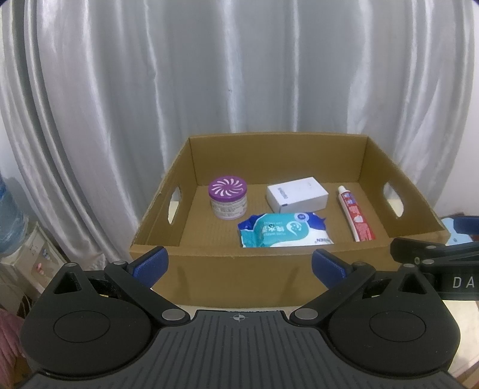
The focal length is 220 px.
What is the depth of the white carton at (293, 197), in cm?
37.4
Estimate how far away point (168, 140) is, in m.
0.459
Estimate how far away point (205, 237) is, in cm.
33.3
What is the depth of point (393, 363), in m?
0.035
